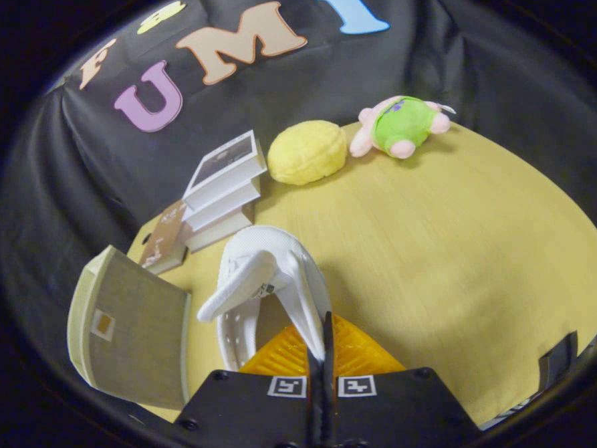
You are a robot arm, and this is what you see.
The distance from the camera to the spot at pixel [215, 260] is 37 cm.
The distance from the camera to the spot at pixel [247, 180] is 38 cm.
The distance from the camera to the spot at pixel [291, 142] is 38 cm.
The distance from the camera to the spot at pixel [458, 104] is 52 cm.
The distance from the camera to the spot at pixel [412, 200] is 30 cm.
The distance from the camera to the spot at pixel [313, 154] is 36 cm.
